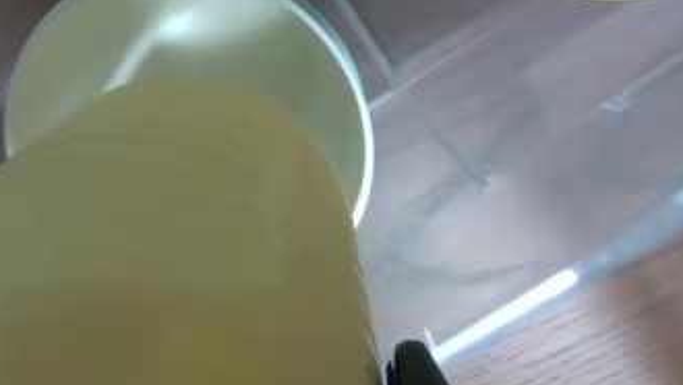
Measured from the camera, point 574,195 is 27.6 cm away.
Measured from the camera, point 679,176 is 27.4 cm away.
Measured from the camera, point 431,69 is 25.3 cm away.
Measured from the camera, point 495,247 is 28.3 cm away.
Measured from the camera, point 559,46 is 25.1 cm away.
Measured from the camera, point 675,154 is 27.0 cm away.
